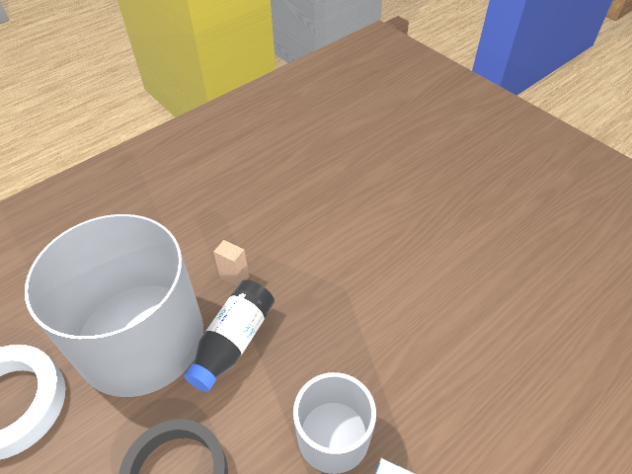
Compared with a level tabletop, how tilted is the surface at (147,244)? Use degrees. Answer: 90°
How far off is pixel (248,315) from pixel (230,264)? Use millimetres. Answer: 70 millimeters
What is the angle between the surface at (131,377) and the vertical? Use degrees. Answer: 1°
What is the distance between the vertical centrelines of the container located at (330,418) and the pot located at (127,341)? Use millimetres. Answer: 243 millimeters
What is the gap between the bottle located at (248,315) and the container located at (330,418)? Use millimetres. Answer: 86 millimeters
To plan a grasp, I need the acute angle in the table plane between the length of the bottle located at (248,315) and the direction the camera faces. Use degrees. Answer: 27°
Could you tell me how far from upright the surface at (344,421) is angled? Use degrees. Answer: 90°
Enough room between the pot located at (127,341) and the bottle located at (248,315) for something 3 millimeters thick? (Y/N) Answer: Y
